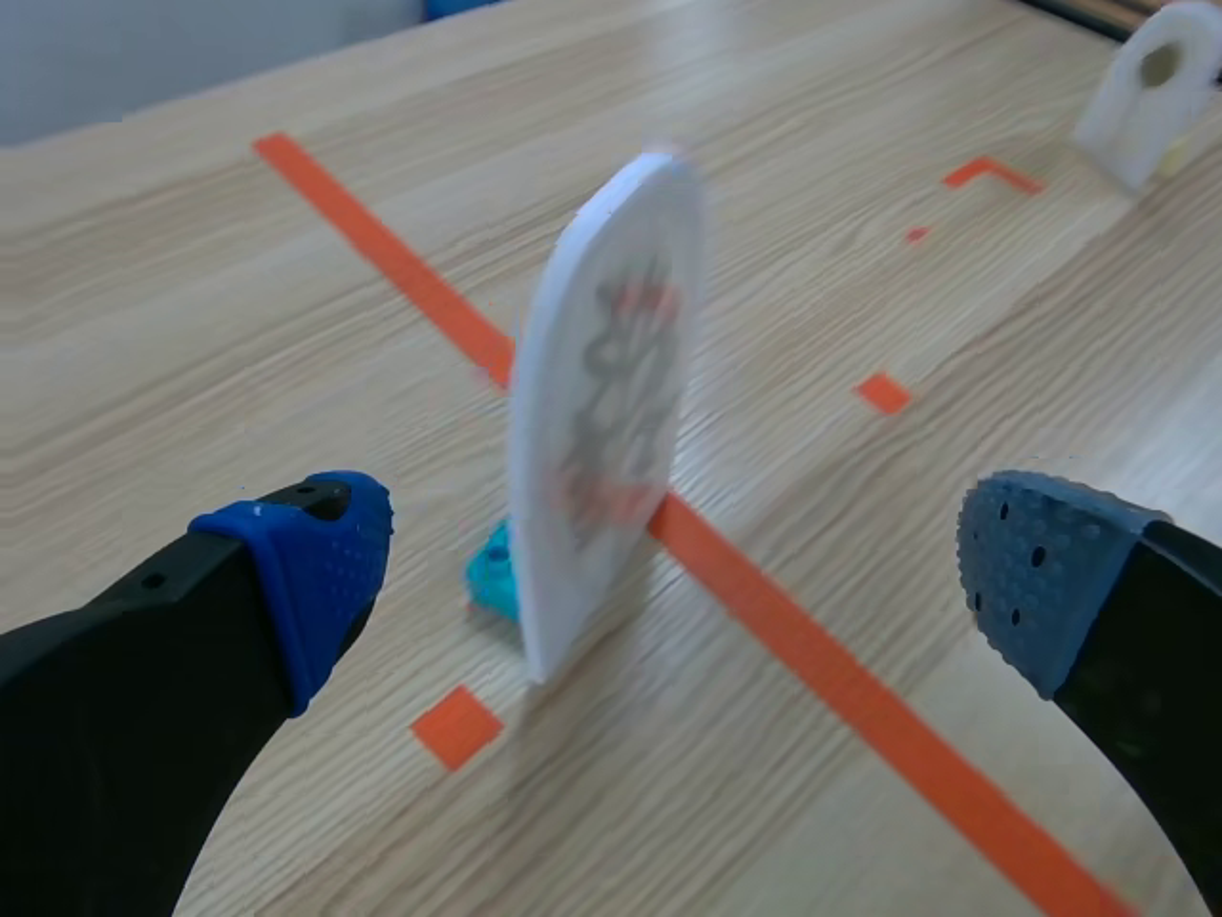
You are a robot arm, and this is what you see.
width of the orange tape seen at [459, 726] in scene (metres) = 0.020
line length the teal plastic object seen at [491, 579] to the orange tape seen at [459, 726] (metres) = 0.046
